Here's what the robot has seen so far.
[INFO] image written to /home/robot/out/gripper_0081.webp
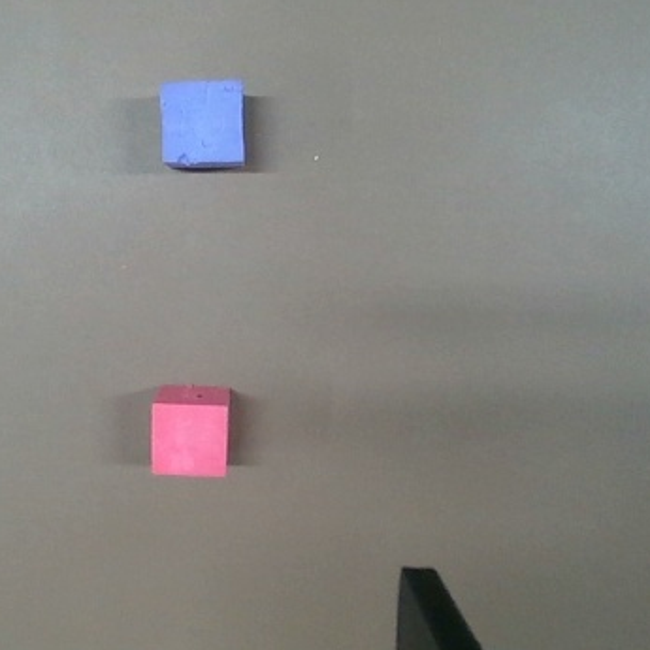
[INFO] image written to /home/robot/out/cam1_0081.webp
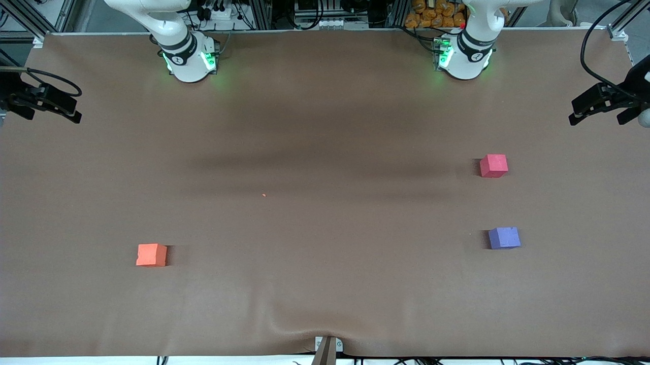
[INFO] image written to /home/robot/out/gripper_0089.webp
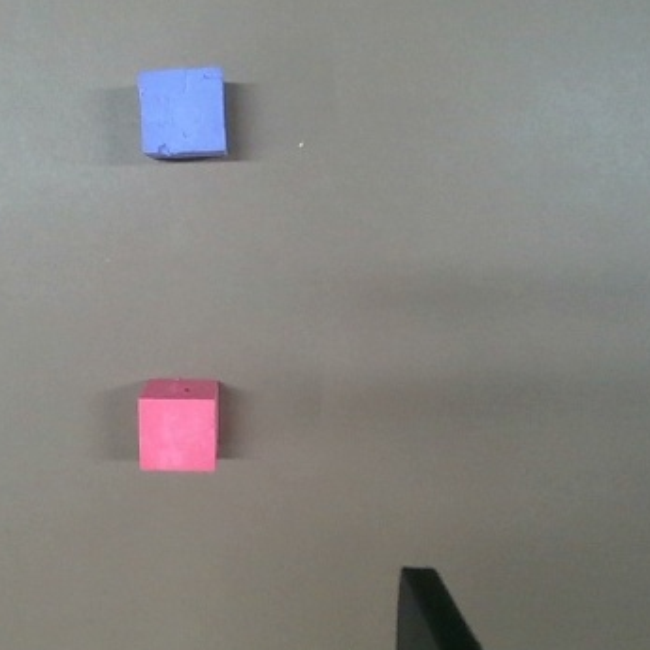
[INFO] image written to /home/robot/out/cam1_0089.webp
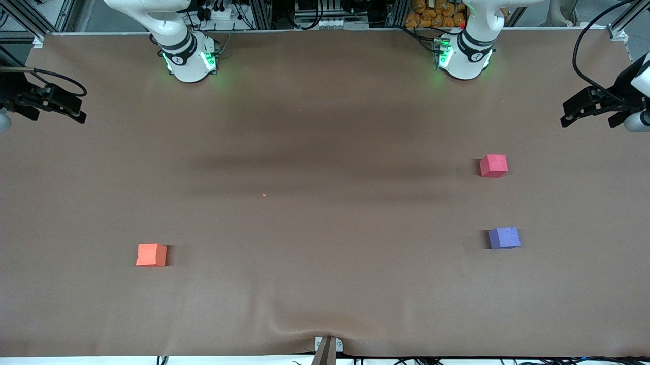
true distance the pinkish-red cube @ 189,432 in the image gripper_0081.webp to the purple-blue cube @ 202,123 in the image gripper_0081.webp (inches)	9
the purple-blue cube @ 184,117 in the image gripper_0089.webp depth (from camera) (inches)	21
